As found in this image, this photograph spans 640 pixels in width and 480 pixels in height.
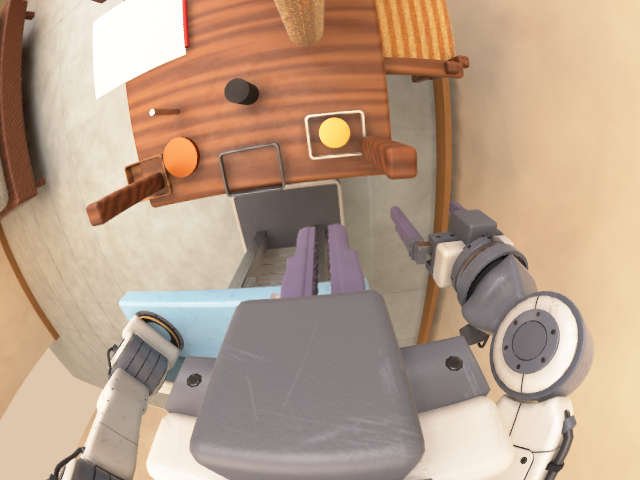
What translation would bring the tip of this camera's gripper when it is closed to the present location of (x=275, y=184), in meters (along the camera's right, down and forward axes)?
(-0.116, -0.141, 0.465)

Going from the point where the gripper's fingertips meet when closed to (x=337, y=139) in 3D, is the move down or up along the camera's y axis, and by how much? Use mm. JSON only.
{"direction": "up", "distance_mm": 231}

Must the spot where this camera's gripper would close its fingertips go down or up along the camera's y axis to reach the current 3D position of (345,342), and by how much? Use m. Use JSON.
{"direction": "down", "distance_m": 0.018}

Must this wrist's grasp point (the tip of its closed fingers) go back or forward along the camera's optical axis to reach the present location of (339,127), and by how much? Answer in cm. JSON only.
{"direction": "forward", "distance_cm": 37.3}

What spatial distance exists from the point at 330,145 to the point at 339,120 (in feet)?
0.207

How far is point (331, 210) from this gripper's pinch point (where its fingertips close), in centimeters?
107.9

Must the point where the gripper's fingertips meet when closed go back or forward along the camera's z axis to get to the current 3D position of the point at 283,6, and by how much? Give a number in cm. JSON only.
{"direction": "forward", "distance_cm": 5.2}

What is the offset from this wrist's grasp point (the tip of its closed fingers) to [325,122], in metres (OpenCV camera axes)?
(0.011, -0.266, 0.368)

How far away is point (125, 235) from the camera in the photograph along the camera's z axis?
60.91 inches

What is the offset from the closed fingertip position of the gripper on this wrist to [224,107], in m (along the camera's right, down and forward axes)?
(-0.239, -0.327, 0.370)

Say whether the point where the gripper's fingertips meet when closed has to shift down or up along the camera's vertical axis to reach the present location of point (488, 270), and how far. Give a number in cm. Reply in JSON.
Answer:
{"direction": "down", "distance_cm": 2.5}

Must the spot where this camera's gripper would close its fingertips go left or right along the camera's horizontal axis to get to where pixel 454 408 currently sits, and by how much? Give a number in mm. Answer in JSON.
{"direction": "right", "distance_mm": 27}

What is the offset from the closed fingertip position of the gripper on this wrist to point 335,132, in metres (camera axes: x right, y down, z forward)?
(0.034, -0.245, 0.378)

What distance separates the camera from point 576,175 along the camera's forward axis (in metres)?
0.446

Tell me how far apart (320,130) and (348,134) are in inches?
2.57

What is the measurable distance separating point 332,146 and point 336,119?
0.065m

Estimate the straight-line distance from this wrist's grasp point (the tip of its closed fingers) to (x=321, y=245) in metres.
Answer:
0.896

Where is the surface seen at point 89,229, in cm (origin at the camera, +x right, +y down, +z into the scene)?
(-195.9, -8.9, 152.2)

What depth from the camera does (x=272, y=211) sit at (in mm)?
1240

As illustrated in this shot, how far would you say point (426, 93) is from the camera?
1.150m
